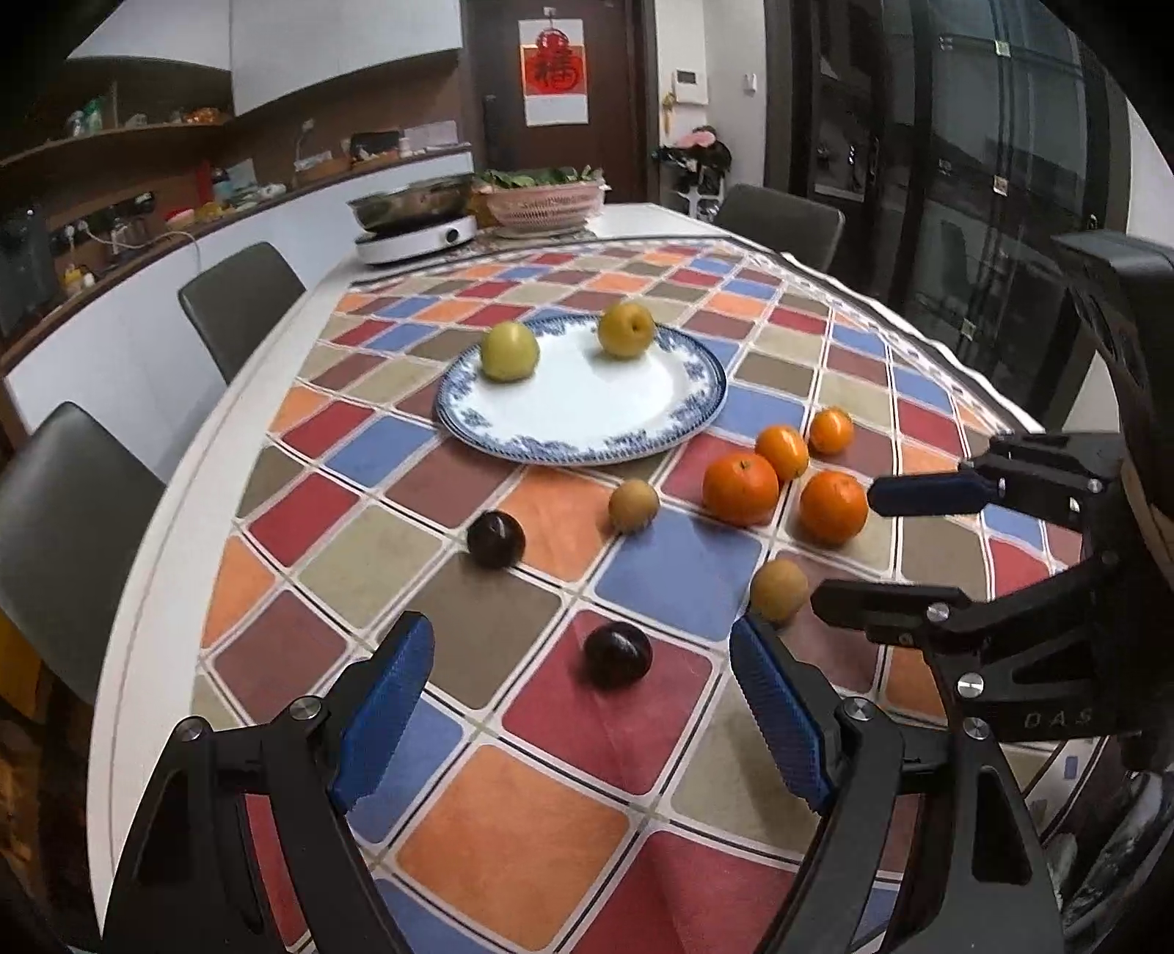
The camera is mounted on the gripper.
If the rough tan round fruit at pixel x=633, y=505 and the yellow-green fruit at pixel x=511, y=346 swapped places, would the rough tan round fruit at pixel x=633, y=505 end up closer to the camera than it is now?
no
If objects were handed over in order from the top of the image to the bottom, which of the yellow-green fruit at pixel x=511, y=346 or the rough tan round fruit at pixel x=633, y=505 would be handed over first?
the yellow-green fruit
If the two objects were slid sideways until they lined up along the camera's line of sight, which would be blocked from view, the yellow-green fruit at pixel x=511, y=346 or the small orange at pixel x=739, y=488?
the yellow-green fruit
Tearing strips off a print of this image starting at its top, which of the yellow-green fruit at pixel x=511, y=346 or the rough tan round fruit at pixel x=633, y=505 is torn away first?
the yellow-green fruit
